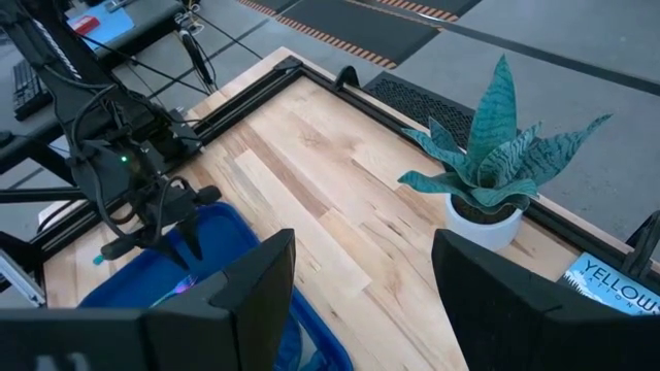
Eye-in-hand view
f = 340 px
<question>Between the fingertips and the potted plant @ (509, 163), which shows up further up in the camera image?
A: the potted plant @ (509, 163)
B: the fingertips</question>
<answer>A</answer>
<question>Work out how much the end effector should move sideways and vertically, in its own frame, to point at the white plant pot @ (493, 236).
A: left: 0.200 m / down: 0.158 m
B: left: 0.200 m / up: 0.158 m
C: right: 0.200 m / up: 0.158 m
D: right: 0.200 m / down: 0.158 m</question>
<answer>D</answer>
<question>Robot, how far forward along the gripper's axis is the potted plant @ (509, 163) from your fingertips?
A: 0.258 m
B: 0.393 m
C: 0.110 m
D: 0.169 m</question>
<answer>A</answer>
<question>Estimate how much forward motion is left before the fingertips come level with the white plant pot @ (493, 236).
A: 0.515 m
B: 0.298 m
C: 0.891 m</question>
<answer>B</answer>
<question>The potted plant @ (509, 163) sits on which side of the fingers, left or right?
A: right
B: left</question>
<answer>A</answer>
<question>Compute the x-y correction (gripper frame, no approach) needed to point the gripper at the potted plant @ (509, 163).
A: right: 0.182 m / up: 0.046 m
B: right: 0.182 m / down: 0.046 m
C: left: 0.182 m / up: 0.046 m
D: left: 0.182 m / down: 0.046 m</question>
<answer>B</answer>
